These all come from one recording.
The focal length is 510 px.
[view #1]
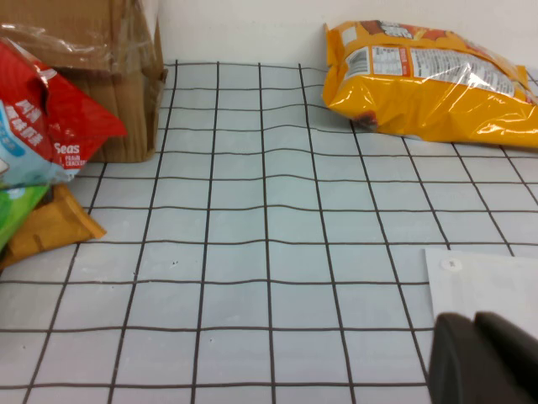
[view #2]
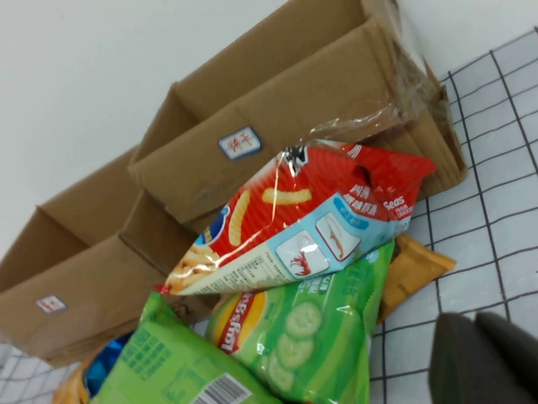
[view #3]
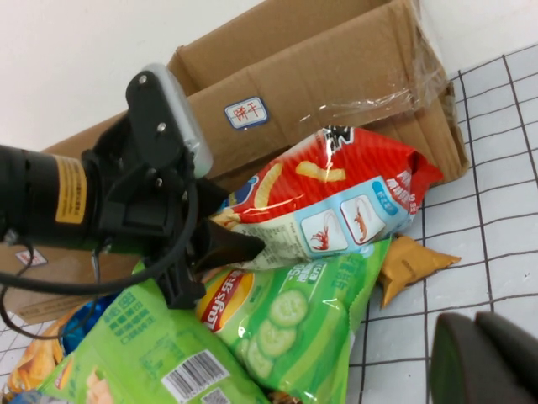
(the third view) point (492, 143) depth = 50.8 centimetres.
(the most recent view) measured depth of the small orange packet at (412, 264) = 41.9 centimetres.
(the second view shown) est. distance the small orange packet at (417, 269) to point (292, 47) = 30.3 centimetres.
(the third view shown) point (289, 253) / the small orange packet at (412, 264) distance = 10.4 centimetres.
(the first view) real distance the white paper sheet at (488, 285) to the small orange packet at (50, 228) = 33.6 centimetres.
